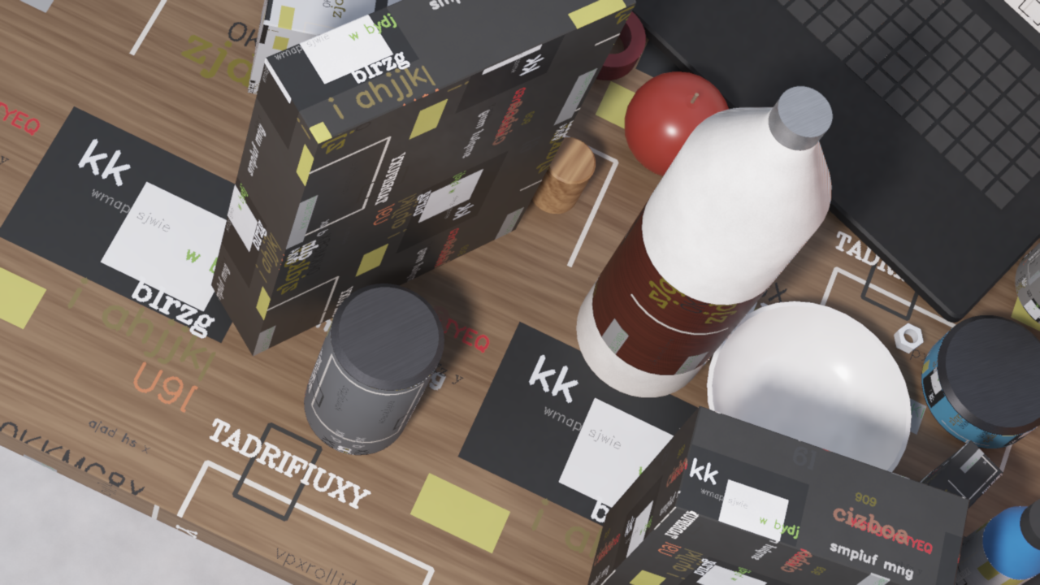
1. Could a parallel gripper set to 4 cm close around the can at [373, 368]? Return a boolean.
false
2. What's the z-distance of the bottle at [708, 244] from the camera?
The z-distance from the camera to the bottle at [708, 244] is 118.2 cm.
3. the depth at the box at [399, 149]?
Looking through the camera, the box at [399, 149] is about 114.1 cm away.
